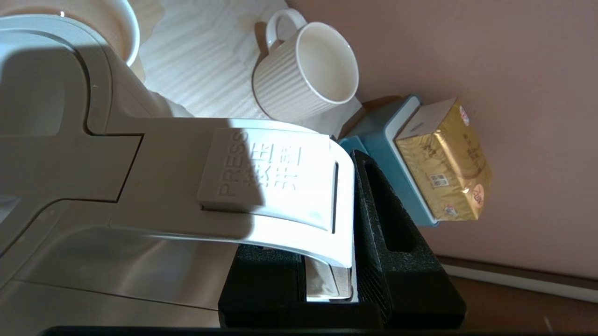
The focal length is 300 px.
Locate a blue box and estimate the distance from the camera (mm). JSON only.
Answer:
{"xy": [387, 149], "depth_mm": 380}

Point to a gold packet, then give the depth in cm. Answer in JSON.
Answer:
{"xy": [444, 164], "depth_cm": 35.4}

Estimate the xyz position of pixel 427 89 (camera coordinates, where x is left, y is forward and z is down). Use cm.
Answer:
(-17.0, 40.3, -10.5)

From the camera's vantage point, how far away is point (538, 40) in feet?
0.929

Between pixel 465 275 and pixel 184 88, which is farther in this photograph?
pixel 465 275

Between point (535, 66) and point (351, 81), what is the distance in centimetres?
18.5

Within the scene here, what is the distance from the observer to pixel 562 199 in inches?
15.91

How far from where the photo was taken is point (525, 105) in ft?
1.108

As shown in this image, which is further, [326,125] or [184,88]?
[326,125]

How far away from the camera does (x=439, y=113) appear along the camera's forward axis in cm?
37.0

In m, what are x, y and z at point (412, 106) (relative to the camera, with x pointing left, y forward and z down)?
(-0.156, 0.418, -0.087)

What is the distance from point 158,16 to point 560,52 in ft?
1.265

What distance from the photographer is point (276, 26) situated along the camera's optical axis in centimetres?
34.8

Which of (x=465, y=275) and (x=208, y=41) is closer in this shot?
(x=208, y=41)

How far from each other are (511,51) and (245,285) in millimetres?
358

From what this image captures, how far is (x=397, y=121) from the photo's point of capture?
1.288 feet

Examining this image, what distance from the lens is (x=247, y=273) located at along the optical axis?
0.245 feet

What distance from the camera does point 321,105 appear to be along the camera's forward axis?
0.306 meters

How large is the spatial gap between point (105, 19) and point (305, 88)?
0.165 meters
